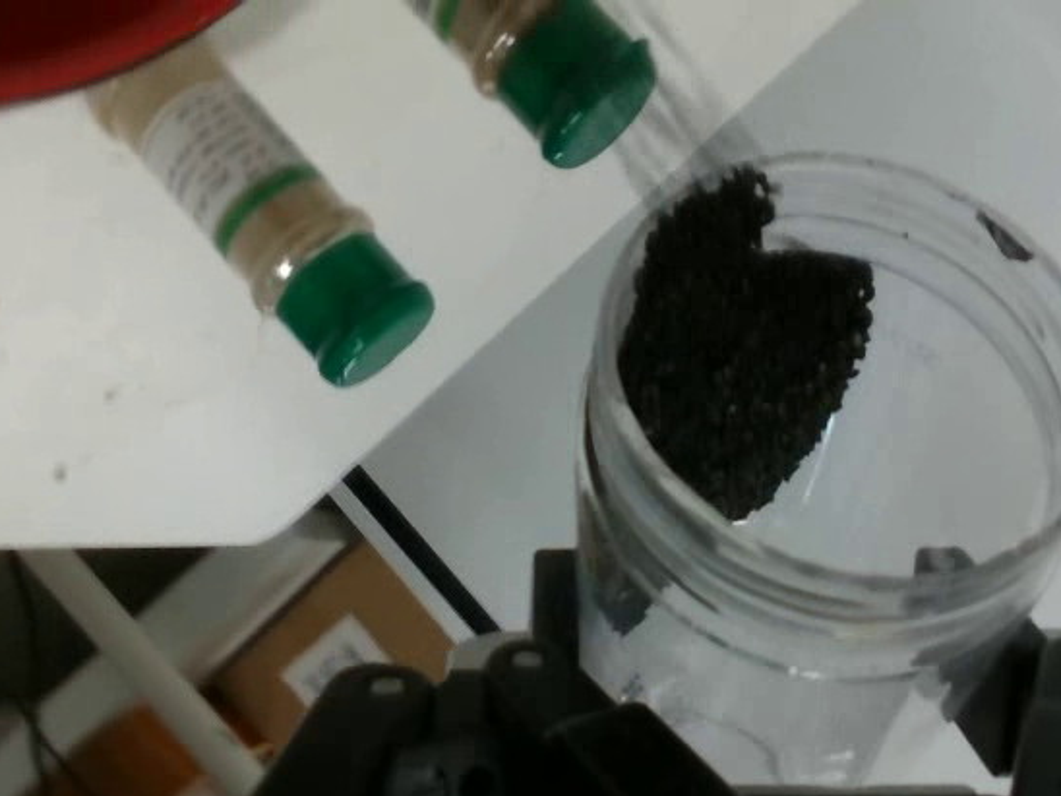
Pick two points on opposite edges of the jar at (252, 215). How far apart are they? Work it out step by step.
Physical span: about 3.2 cm
Opposite edges: (218, 245), (312, 164)
Span in the image = sqrt((312 - 218)^2 + (245 - 164)^2) = 124 px
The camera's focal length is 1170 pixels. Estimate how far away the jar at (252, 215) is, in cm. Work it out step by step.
Distance = focal length * physical span / span in the image = 1170 * 3.2 / 124 = 30.2 cm
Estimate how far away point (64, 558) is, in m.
1.086
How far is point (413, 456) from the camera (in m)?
1.070
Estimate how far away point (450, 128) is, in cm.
47.2
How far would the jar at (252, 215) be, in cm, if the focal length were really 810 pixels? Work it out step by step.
Distance = focal length * physical span / span in the image = 810 * 3.2 / 124 = 20.9 cm
